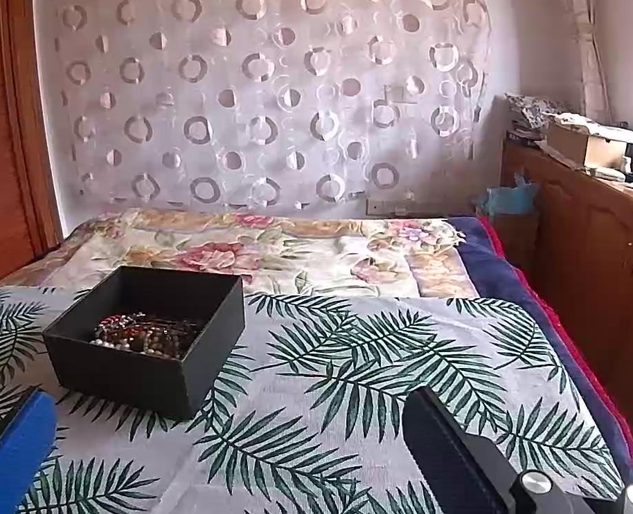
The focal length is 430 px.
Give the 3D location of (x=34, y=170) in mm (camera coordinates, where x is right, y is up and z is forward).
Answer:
(-955, 315, 1215)

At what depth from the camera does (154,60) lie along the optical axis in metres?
1.90

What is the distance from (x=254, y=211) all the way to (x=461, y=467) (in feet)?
7.24

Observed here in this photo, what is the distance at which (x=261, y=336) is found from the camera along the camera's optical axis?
1.258 feet

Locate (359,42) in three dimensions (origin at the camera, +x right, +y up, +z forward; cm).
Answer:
(25.3, 104.3, 190.4)

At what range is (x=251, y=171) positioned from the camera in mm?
2151

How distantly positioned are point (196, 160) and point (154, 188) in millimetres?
285

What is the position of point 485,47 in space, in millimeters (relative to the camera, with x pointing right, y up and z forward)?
(920, 1061, 1891)

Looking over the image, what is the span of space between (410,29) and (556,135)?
855 mm

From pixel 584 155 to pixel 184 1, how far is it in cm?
193.3

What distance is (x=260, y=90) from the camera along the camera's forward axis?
199.4 cm

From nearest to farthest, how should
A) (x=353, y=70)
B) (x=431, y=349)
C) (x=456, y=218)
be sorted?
(x=431, y=349) → (x=456, y=218) → (x=353, y=70)

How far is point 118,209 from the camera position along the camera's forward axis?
2.20 meters

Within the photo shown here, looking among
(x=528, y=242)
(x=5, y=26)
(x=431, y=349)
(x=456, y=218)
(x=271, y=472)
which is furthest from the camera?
(x=528, y=242)

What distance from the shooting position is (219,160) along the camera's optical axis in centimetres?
212.3

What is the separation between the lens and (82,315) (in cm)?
32.6

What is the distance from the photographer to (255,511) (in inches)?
8.54

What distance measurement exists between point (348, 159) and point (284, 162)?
326mm

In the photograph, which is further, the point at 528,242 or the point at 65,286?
the point at 528,242

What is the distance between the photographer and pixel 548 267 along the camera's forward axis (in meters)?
1.68

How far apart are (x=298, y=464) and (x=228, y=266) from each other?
3.187 ft

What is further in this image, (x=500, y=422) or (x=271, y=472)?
(x=500, y=422)

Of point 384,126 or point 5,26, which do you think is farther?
point 384,126
